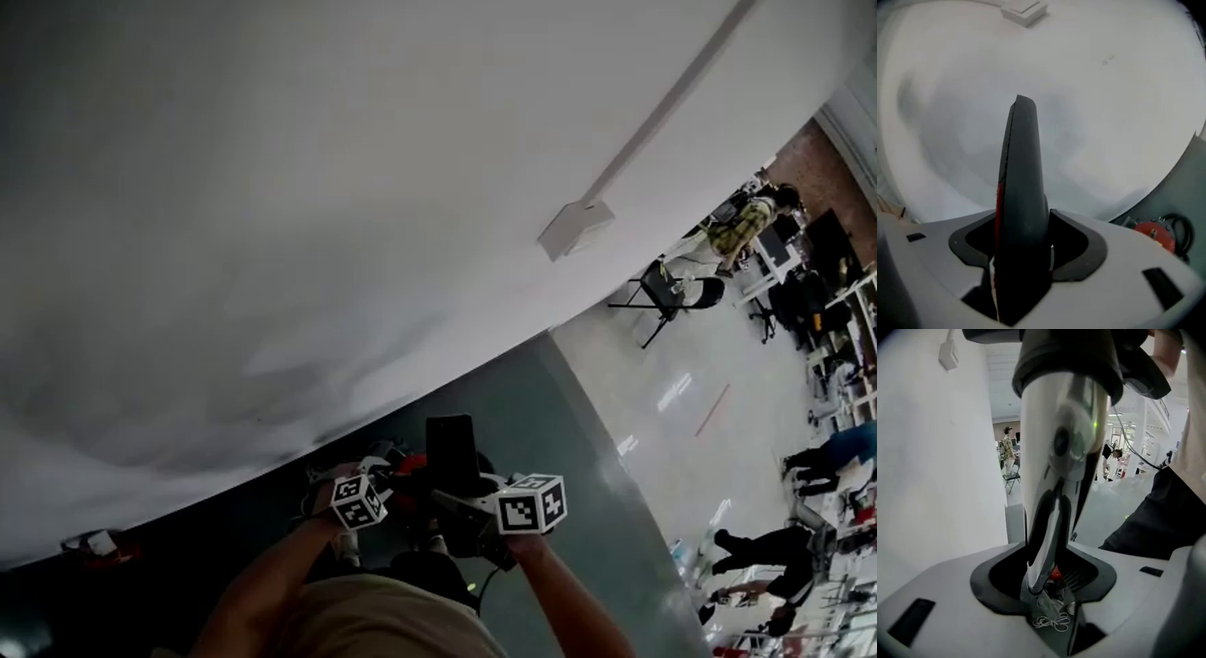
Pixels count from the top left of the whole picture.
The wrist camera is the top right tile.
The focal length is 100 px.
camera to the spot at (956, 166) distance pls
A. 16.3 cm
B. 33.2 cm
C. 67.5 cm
B. 33.2 cm
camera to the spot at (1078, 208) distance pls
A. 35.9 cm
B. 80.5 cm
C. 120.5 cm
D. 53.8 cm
D. 53.8 cm
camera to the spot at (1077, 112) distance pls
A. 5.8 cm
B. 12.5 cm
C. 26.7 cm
C. 26.7 cm
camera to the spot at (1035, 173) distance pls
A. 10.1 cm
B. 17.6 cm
A. 10.1 cm
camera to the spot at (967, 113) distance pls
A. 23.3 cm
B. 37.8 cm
A. 23.3 cm
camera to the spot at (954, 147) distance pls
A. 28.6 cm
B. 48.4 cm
A. 28.6 cm
